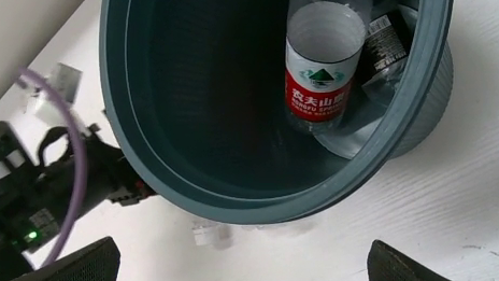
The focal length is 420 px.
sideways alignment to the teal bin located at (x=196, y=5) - 4.5 cm to the left.
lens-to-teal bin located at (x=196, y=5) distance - 32.9 cm.
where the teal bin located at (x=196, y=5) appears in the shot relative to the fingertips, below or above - Above.
